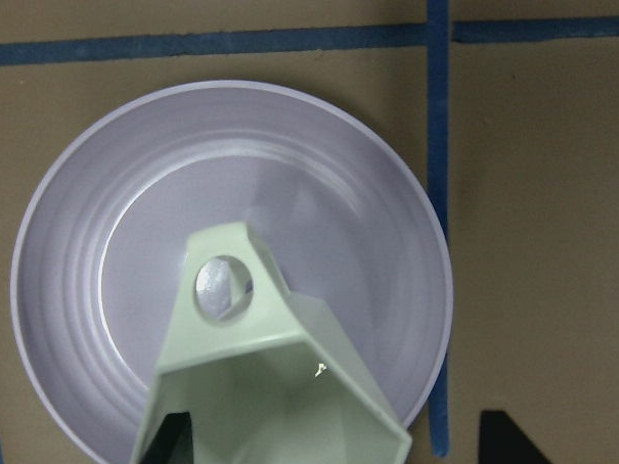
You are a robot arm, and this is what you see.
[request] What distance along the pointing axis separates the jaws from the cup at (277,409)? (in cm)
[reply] approx. 6.0 cm
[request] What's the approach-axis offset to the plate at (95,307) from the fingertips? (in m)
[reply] approx. 0.073 m
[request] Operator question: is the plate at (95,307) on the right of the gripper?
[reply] no
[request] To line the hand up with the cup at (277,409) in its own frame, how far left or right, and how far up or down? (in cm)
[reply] left: 2.4 cm, then down: 2.5 cm
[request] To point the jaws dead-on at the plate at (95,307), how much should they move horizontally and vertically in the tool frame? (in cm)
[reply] left: 11.3 cm, then up: 2.1 cm
